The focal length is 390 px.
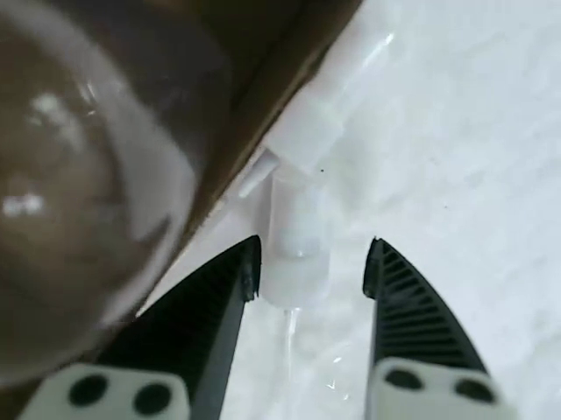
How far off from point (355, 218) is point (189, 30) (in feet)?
0.256

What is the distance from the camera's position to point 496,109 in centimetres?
12.5

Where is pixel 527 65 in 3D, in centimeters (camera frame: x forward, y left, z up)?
(12.1, -7.3, 4.4)

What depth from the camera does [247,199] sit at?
0.128 metres

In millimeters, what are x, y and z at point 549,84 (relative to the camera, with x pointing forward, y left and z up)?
(123, -81, 39)

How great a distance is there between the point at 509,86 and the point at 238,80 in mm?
83

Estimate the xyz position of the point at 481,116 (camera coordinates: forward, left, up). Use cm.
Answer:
(12.6, -6.2, 3.0)

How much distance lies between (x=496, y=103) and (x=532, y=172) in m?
0.028

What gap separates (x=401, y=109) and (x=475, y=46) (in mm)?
27

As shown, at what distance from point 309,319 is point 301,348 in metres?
0.014

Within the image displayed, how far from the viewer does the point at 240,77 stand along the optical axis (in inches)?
4.40

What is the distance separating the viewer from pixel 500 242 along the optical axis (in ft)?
0.469

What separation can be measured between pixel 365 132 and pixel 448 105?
0.027 m

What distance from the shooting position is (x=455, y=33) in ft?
0.383

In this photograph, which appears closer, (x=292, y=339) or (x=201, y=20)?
(x=201, y=20)

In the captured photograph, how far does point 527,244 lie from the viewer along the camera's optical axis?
0.143 meters

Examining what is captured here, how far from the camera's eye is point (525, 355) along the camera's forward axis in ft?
0.532

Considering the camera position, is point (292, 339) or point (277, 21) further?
point (292, 339)

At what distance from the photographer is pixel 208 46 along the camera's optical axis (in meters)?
0.108

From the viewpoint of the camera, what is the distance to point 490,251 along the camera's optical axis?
14.4 cm
